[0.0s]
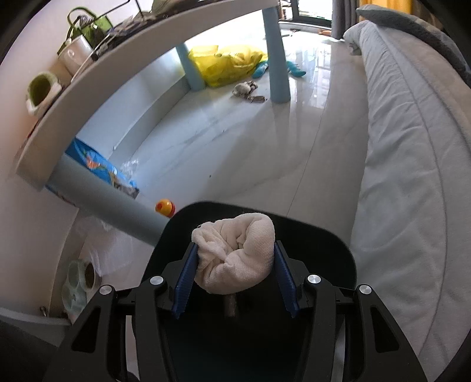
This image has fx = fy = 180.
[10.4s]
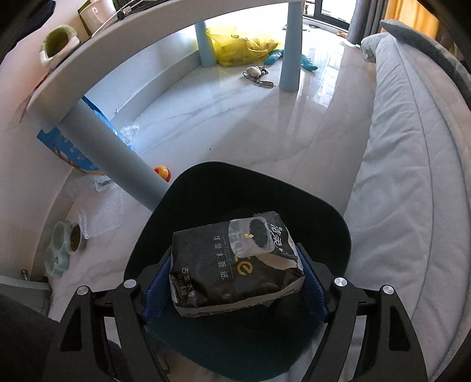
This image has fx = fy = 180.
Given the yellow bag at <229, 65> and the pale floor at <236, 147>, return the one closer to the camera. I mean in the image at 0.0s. the pale floor
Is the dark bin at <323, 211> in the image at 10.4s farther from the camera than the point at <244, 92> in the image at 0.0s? no
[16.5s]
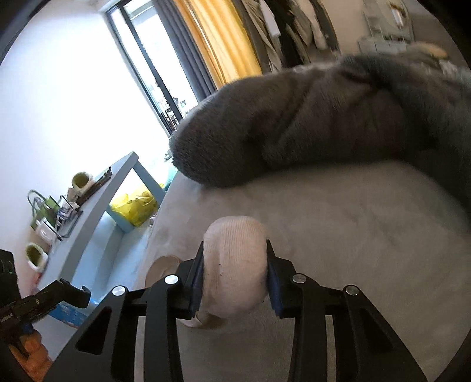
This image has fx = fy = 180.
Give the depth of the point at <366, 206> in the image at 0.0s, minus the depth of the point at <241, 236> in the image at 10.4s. 0.106 metres
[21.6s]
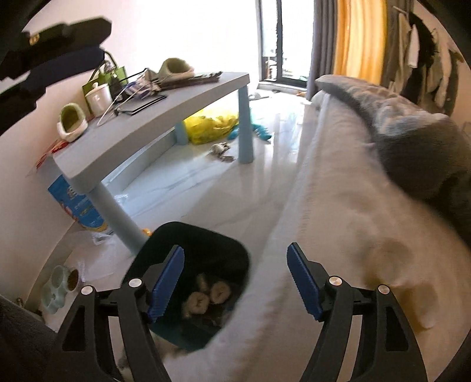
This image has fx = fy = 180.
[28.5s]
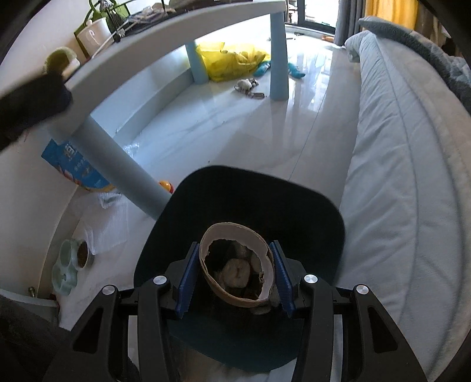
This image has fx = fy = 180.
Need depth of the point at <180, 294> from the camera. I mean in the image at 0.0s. about 0.073 metres
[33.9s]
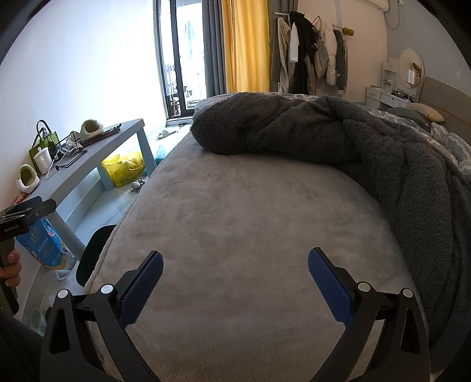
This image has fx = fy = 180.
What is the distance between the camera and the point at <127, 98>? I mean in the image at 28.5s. about 0.615 metres
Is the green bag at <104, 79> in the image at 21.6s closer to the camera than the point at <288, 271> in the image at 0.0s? no
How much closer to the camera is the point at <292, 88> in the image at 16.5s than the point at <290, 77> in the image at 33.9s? 1.172 metres
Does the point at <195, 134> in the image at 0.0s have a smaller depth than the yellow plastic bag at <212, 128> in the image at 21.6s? yes
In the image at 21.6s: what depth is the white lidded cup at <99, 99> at about 0.404 metres
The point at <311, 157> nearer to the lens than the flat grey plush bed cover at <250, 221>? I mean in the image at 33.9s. no
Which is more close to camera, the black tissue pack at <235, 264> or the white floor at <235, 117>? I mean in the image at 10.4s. the black tissue pack
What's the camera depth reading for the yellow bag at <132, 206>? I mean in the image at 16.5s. about 1.076 metres
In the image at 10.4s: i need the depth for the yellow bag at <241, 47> about 0.642 metres
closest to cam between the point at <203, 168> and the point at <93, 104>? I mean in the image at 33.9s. the point at <203, 168>
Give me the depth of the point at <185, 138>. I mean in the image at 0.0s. about 0.678 metres
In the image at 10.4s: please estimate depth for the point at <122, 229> about 0.491 metres
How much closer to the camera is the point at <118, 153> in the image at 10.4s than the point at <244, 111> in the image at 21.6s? 0.526 metres
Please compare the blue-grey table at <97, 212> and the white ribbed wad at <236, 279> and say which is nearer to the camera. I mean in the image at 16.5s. the white ribbed wad
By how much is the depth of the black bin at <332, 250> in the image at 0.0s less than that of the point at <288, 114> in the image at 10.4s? 0.433 metres
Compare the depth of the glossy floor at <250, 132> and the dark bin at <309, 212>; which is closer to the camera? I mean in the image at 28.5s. the dark bin
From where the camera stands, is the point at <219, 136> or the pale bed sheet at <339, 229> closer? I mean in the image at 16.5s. the pale bed sheet at <339, 229>
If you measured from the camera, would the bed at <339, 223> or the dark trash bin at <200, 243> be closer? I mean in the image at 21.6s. the bed
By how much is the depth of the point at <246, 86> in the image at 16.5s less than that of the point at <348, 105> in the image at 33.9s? 0.087 metres
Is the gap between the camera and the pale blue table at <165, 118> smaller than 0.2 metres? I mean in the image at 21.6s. no
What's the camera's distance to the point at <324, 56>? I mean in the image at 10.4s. about 0.759 metres
